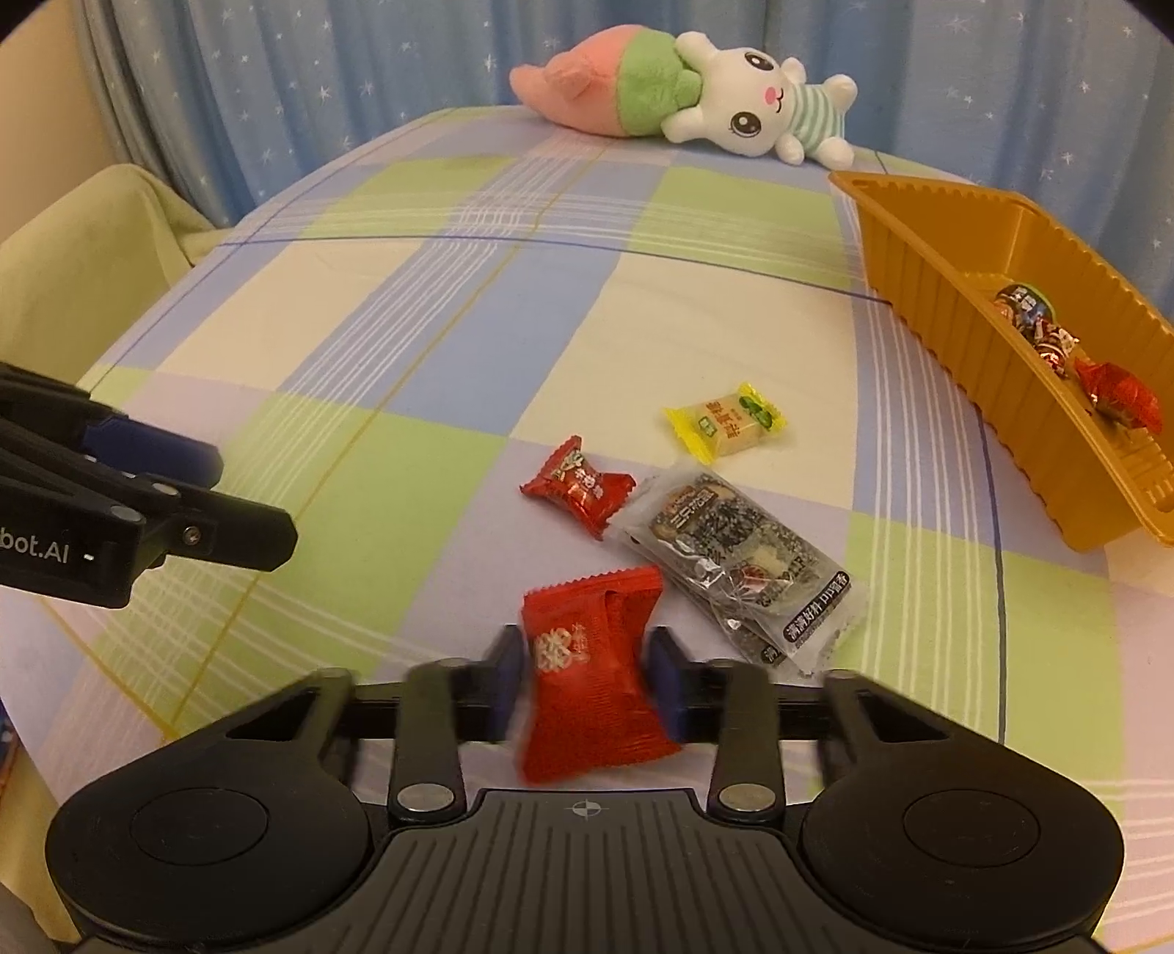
### If the photo were flipped vertically, which side would the orange tray near <954, 331> be on, right or left? Return JSON.
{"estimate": "right"}

### Does `assert z(the large red snack packet near <595, 676>) >= z(the pink carrot near <593, 84>)` pass, with z the distance along the camera's optical axis? Return JSON.
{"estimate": "no"}

### When a scanner sweeps this picture from top to bottom, does it reach the small red candy near <580, 489> earlier than the large red snack packet near <595, 676>? Return JSON.
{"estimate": "yes"}

